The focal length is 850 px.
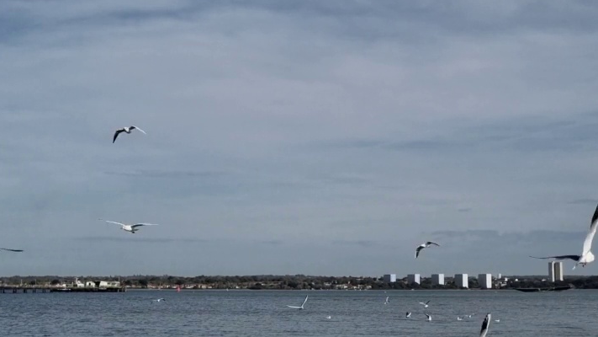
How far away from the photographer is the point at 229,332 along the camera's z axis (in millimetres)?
59571

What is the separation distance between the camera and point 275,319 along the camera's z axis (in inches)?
3048

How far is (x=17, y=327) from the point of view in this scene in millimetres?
69633

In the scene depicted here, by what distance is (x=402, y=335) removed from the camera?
176ft

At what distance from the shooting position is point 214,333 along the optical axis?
193ft

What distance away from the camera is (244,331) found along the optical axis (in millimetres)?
60323
